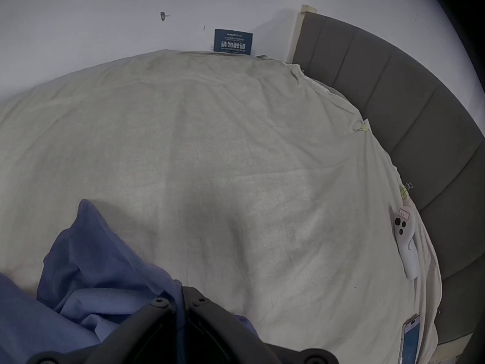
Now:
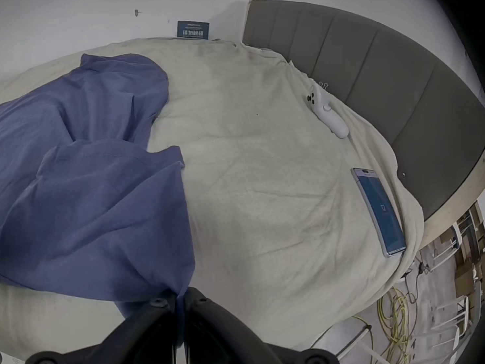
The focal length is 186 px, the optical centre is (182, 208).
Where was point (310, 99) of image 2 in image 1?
[398, 224]
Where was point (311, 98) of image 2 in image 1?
[400, 223]
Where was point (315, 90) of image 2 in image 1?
[409, 221]
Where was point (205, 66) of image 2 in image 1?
[292, 156]
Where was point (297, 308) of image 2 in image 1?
out of view
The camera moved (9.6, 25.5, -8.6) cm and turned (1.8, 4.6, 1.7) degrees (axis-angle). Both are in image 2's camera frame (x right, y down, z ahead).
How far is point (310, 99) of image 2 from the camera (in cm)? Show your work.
Match in image 1: (398, 224)
Lens distortion: too large to triangulate
Depth ~ 29.2 cm
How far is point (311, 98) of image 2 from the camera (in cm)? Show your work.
Match in image 1: (400, 223)
Lens distortion: too large to triangulate
Depth ~ 28.9 cm
